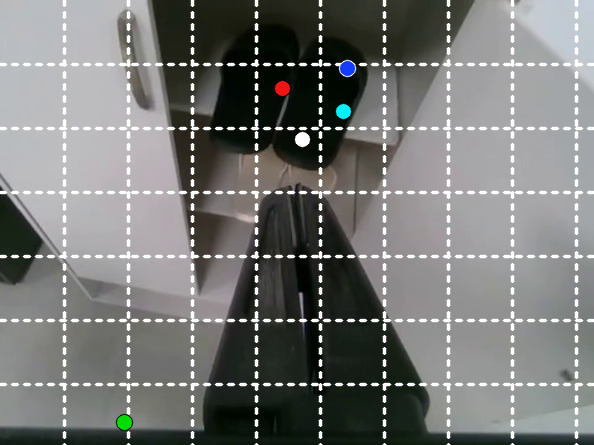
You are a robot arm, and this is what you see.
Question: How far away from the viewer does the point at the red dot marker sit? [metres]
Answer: 0.541 metres

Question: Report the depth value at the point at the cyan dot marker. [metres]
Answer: 0.532 metres

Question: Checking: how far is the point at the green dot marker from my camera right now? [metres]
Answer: 0.865 metres

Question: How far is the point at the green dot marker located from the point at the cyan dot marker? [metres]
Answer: 0.806 metres

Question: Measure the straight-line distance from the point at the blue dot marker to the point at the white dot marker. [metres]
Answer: 0.124 metres

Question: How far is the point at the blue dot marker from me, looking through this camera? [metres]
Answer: 0.549 metres

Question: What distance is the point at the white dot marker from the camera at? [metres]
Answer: 0.513 metres

